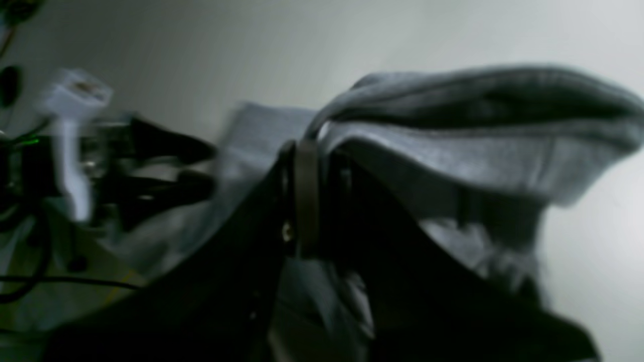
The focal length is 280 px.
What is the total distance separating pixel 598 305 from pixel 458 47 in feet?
0.84

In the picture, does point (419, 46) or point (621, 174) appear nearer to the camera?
point (621, 174)

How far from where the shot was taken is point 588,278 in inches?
8.36

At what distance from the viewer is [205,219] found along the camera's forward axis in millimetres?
306

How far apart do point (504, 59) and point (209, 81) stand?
13.36 inches

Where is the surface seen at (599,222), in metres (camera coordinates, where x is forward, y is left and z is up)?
(0.220, -0.224, -0.033)

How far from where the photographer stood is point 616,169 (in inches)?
8.48

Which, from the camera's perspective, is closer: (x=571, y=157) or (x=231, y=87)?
(x=571, y=157)

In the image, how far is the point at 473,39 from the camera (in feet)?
0.92

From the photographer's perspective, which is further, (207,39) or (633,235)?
(207,39)

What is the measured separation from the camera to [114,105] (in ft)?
1.28

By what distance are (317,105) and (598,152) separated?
0.820ft

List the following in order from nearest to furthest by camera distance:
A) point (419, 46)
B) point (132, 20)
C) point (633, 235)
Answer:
point (633, 235)
point (419, 46)
point (132, 20)

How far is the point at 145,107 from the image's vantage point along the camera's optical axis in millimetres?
375

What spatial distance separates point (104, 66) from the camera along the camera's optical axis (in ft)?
1.37

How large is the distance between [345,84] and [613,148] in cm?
23.8

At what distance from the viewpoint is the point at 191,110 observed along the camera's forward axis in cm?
35.4

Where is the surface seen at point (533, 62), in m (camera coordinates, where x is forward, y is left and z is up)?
(0.262, -0.202, 0.114)

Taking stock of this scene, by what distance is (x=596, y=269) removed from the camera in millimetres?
212

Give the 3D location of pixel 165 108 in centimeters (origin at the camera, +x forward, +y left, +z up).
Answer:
(36.6, 20.9, 9.7)

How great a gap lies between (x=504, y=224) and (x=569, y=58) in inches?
6.93

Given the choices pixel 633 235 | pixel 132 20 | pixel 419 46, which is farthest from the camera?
pixel 132 20

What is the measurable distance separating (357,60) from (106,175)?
27.3cm
